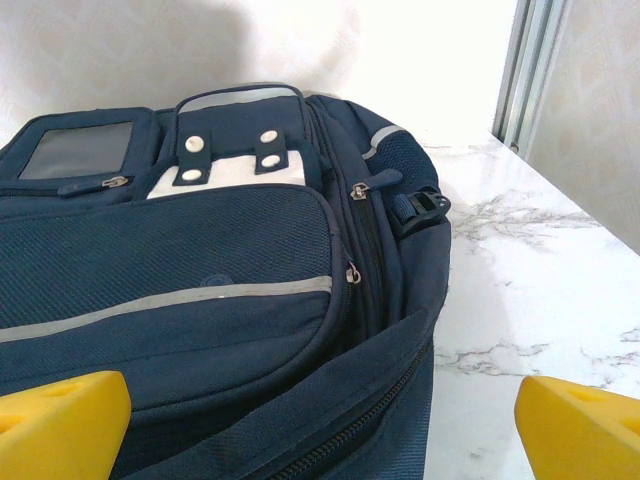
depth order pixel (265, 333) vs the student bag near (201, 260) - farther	the student bag near (201, 260)
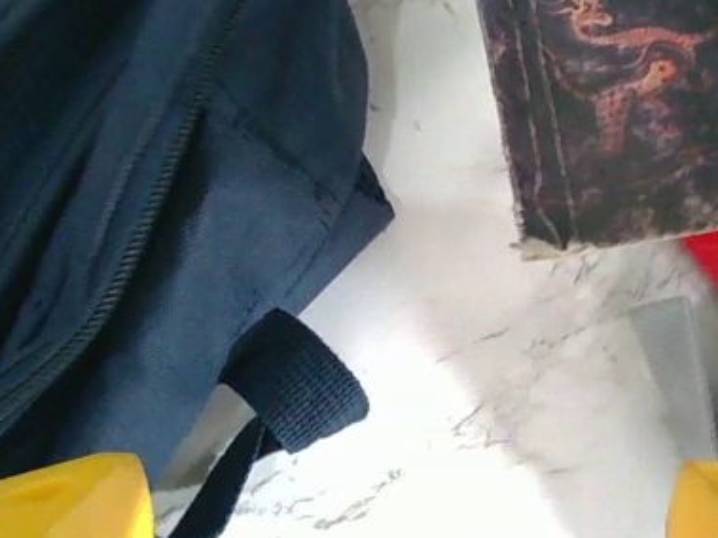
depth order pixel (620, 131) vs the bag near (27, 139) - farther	the bag near (27, 139)
